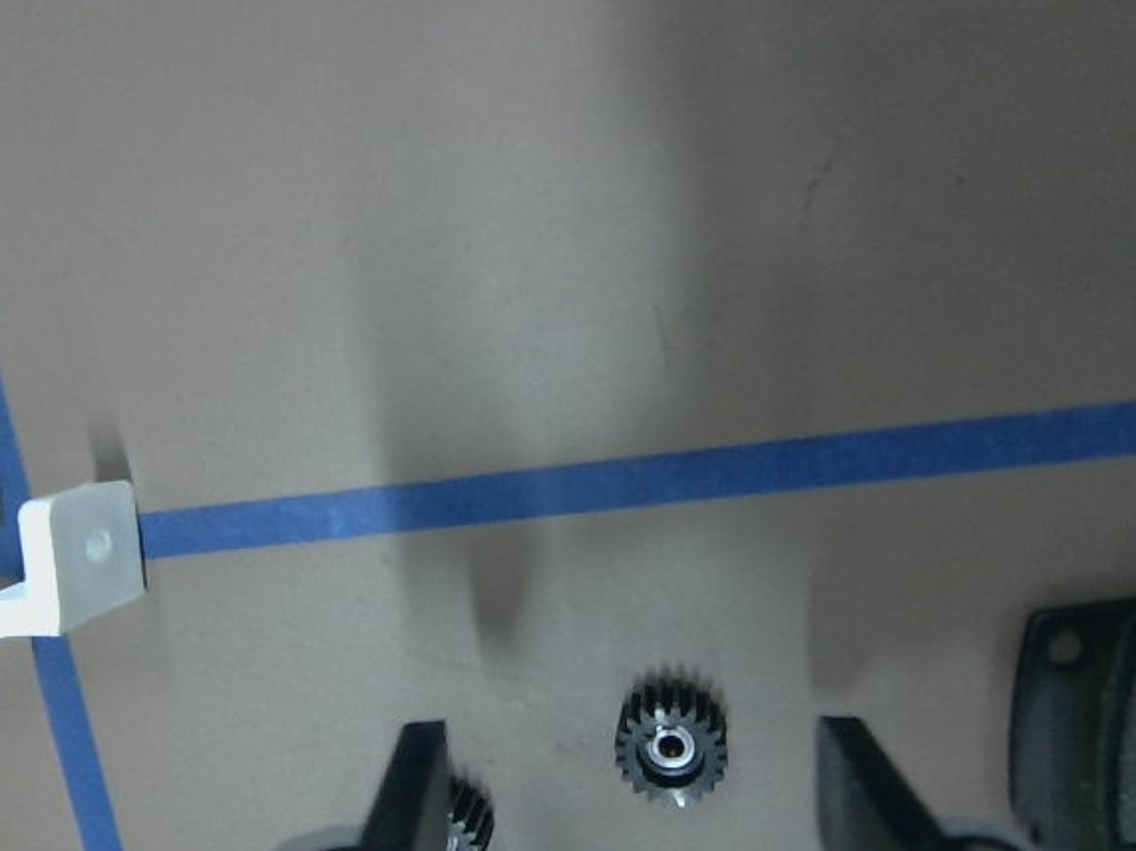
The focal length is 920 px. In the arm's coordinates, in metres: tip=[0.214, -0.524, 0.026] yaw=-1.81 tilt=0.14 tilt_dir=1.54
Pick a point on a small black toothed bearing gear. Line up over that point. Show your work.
Small black toothed bearing gear: pixel (669, 736)
Going straight down, the gripper lands at: (637, 706)
Offset right in the image ≈ 0.007 m
Offset up in the image ≈ -0.006 m
Image right, in the arm's axes = (cos(yaw), sin(yaw)) = (cos(-1.81), sin(-1.81)) = (-0.237, -0.972)
Image up, in the arm's axes = (-sin(yaw), cos(yaw)) = (0.972, -0.237)
Move = offset right × image right + offset up × image up = 0.007 × (-0.237, -0.972) + (-0.006) × (0.972, -0.237) = (-0.007, -0.005) m
Target = tip + move = (0.214, -0.524) + (-0.007, -0.005) = (0.207, -0.529) m
Length of the move = √((-0.007)² + (-0.005)²) = 0.009 m
Lined up before the move (within 0.02 m)? 0.009 < 0.02, so yes
